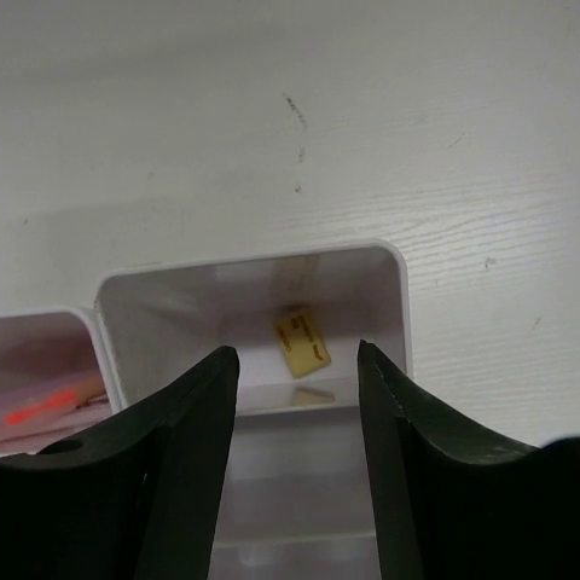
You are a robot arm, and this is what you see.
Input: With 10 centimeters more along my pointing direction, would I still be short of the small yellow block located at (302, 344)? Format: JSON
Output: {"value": false}
